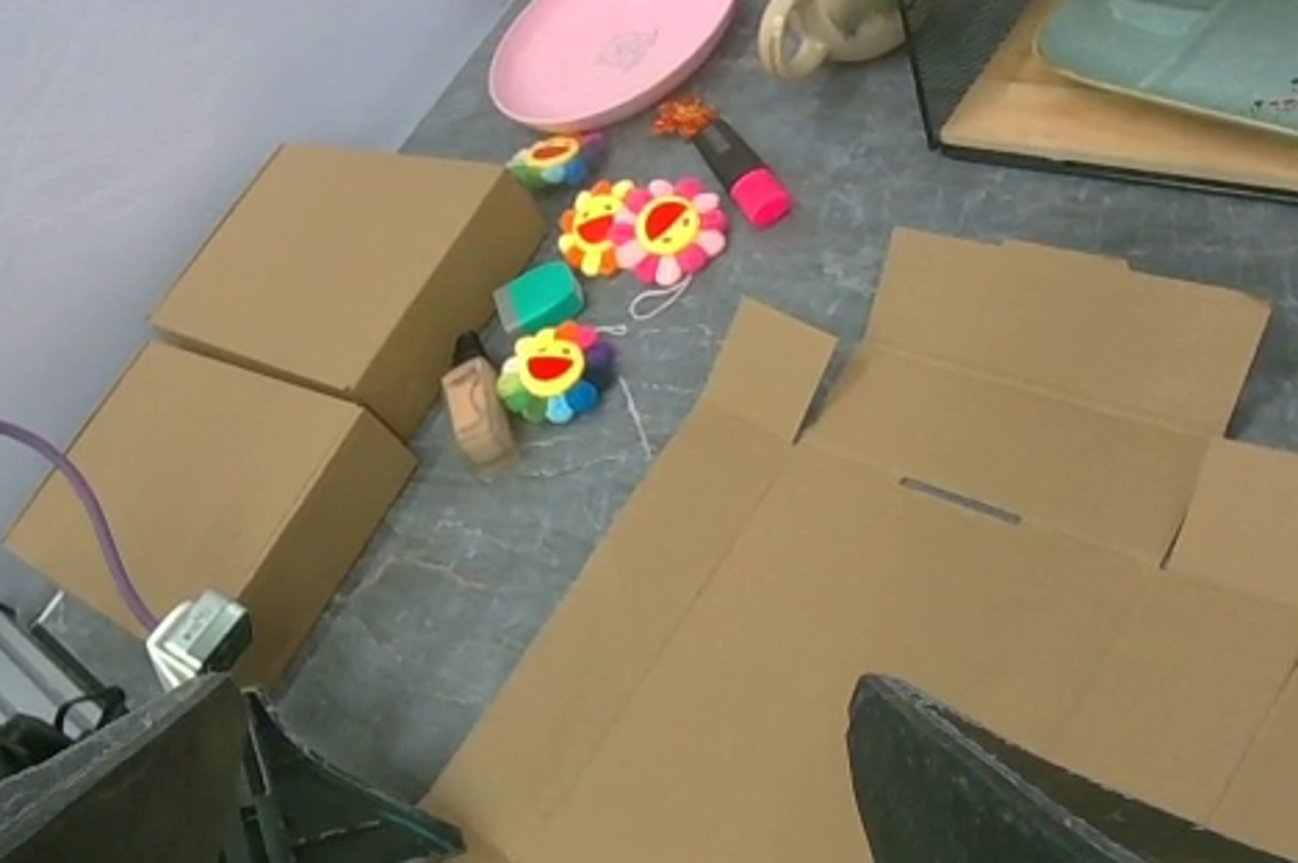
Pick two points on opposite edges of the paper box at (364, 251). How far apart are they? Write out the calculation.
Real size ≈ 18.4 cm
Edges: (281, 377), (427, 158)
Size in the image = √((427 − 281)² + (377 − 158)²) = 263 px
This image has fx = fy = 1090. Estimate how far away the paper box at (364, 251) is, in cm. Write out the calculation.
Distance = focal length × real size ÷ size in the image = 1090 × 18.4 ÷ 263 = 76.3 cm
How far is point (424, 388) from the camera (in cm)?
69.1
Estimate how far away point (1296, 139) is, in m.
0.491
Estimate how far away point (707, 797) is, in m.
0.487
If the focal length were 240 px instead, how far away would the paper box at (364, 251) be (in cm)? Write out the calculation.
Distance = focal length × real size ÷ size in the image = 240 × 18.4 ÷ 263 = 16.8 cm
